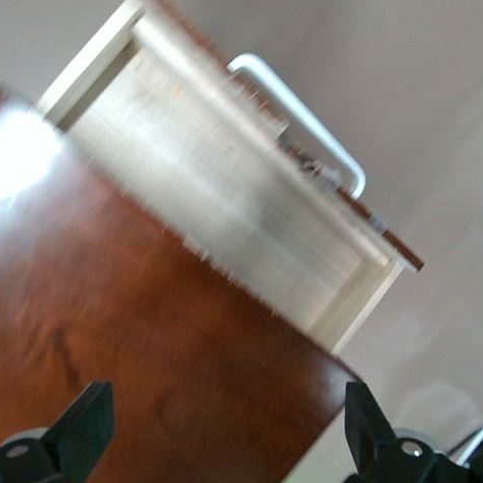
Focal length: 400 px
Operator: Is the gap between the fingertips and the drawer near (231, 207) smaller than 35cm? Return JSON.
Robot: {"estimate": true}
